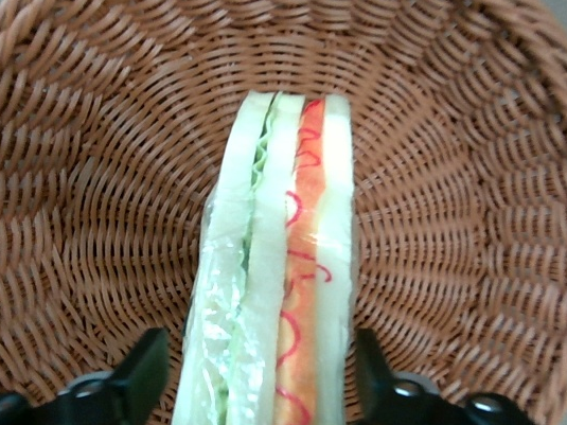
> How far is the basket near (461, 162) in front of your fingers, counting only the direction they point (m)? Leave out the unit.
0.062
> How much higher or lower than the tool line is the basket near (461, 162), as seen by the wrist camera (m)? Leave out the unit. Use signs: + is down.
-0.068
> wrist view, how much up or down to line the jaws with the sandwich near (270, 301) (m)? Leave out the unit. Count down as positive.
-0.029
> left or right for the basket near (461, 162)
right
> left/right distance from the fingertips to the sandwich near (270, 301)
(Unit: m) Leave out the unit. Use signs: + is right.
0.005
